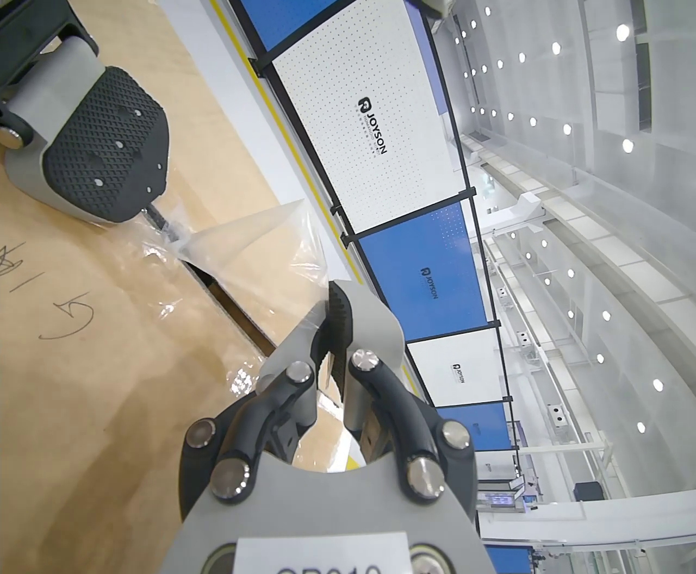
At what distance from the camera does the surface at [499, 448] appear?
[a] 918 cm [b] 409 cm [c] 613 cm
[b] 409 cm
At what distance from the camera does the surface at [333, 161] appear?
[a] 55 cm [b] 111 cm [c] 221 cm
[c] 221 cm
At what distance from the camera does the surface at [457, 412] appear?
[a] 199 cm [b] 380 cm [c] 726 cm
[b] 380 cm
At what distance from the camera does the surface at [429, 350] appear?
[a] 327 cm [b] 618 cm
[a] 327 cm
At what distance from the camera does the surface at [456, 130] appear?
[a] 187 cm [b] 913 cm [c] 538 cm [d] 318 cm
[a] 187 cm
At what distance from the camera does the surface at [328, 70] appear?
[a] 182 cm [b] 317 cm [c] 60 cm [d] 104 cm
[a] 182 cm
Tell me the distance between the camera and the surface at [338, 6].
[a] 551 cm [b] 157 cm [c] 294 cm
[b] 157 cm
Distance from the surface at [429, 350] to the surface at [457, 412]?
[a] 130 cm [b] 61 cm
[a] 130 cm
